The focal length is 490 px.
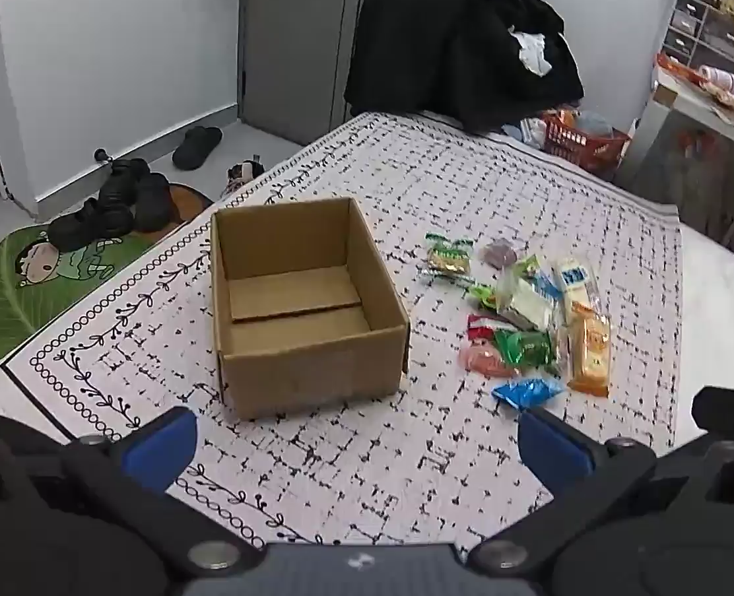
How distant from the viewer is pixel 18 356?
16.25 inches

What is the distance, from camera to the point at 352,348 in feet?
1.245

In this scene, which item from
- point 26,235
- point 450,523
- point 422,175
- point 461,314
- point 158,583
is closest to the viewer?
point 158,583

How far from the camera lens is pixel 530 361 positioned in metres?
0.469

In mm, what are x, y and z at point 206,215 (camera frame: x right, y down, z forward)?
(-212, -109, 619)

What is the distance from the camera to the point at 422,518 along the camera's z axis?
366 mm

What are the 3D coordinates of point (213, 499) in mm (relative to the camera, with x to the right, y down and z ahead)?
(-125, 165, 364)

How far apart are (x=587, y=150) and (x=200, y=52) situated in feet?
4.436

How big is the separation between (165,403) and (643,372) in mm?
513

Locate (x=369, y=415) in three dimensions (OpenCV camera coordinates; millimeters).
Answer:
(2, 107, 439)

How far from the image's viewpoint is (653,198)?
3.494ft

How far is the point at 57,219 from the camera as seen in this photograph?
1.167 metres

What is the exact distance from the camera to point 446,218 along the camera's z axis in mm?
676

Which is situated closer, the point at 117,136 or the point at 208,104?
the point at 117,136

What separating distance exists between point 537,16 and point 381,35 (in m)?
0.377

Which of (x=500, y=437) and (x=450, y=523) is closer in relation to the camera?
(x=450, y=523)

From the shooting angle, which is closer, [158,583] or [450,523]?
[158,583]

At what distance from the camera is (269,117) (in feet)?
5.851

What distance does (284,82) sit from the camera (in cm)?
165.3

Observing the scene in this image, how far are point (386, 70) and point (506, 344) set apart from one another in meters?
0.608

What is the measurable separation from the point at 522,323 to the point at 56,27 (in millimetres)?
1367

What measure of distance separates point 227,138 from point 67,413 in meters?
1.551

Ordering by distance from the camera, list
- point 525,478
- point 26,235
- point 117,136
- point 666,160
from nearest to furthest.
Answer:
point 525,478 → point 666,160 → point 26,235 → point 117,136
